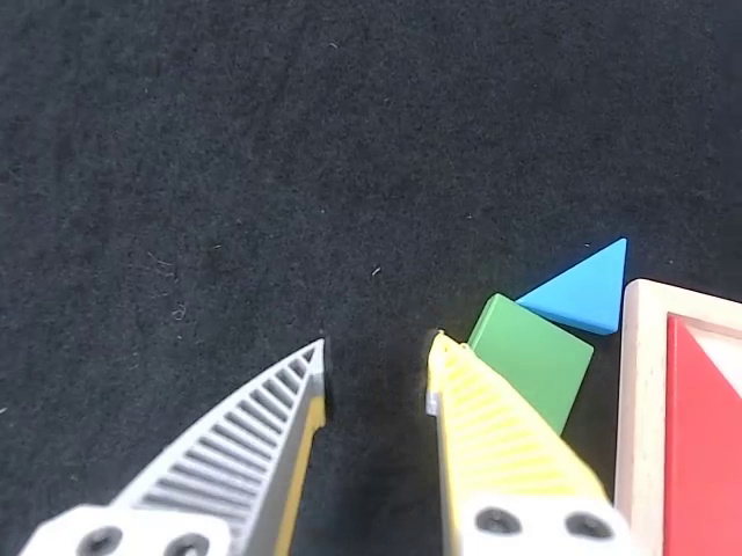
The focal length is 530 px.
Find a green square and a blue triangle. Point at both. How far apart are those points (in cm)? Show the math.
Green square: pixel (533, 363), depth ≈ 15.9 cm
Blue triangle: pixel (583, 298), depth ≈ 17.2 cm
Gap across the image ≈ 2.8 cm
Depth gap = 17.2 - 15.9 = 1.3 cm
Distance = √(gap across the image² + depth gap²) = √(2.8² + 1.3²) = 3.1 cm
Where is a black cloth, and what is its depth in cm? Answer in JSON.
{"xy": [232, 139], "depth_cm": 18.2}
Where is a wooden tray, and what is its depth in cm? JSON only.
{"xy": [641, 407], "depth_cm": 16.1}
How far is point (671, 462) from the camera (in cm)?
15.5
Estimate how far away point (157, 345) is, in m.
0.157
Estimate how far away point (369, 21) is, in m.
0.205
